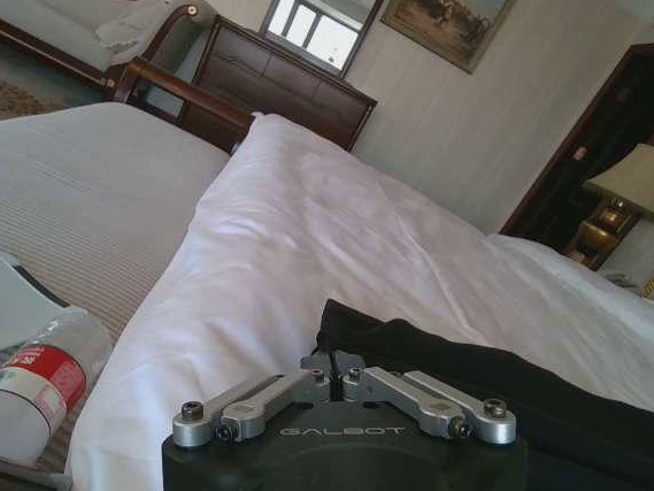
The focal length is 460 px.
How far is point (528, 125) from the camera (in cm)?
355.2
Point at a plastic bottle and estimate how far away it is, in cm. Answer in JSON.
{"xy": [9, 419], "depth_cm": 30.3}
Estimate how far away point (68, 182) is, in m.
0.772
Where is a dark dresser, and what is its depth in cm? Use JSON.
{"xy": [249, 71], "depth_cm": 291.6}
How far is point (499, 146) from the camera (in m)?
3.608
